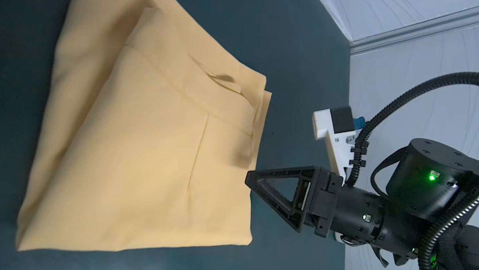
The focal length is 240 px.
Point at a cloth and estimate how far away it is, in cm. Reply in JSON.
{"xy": [156, 106], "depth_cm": 20.9}
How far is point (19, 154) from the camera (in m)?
0.16
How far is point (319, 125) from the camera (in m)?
0.28
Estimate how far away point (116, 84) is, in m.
0.19
